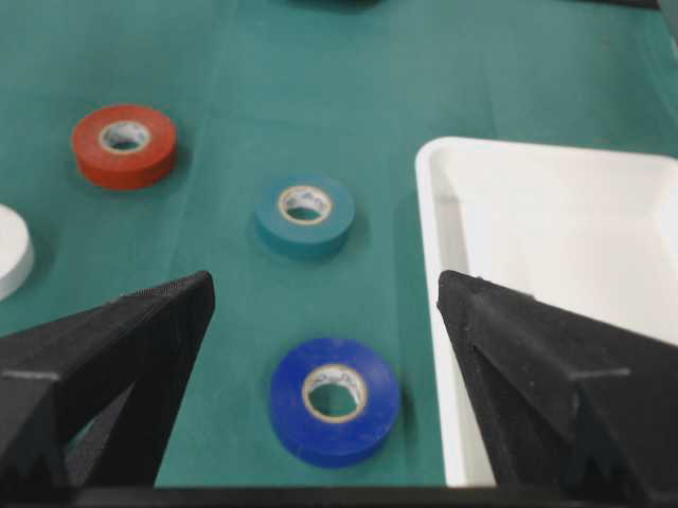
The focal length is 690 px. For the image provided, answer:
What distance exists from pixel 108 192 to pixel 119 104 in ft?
0.31

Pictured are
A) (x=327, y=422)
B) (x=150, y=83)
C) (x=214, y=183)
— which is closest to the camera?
(x=327, y=422)

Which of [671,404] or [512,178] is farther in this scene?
[512,178]

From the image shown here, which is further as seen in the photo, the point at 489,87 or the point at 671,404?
the point at 489,87

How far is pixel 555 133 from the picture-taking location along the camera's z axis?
58.2cm

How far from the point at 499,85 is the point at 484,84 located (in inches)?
0.54

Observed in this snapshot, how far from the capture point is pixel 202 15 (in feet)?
2.06

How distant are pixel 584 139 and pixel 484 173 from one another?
0.439ft

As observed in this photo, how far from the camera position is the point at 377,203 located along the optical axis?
504mm

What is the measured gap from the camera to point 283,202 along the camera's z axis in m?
0.47

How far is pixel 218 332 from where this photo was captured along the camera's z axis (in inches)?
16.46

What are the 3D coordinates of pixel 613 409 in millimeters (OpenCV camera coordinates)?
(32, 17, 79)

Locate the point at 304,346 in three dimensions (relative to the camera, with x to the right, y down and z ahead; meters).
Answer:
(-0.018, 0.049, 0.401)

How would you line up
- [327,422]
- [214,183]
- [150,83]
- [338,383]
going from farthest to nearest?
[150,83], [214,183], [338,383], [327,422]

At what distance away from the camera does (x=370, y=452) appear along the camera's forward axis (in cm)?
37.3

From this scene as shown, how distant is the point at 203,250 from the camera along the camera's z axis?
17.99 inches

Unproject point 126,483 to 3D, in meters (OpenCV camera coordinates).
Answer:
(-0.035, 0.037, 0.115)

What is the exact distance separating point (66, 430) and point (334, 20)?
0.61 meters

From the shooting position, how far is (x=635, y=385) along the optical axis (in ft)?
0.27

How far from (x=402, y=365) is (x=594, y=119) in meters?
0.32

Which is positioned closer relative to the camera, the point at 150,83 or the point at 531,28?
the point at 150,83

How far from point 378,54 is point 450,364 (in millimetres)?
347

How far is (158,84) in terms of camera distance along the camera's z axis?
559 millimetres
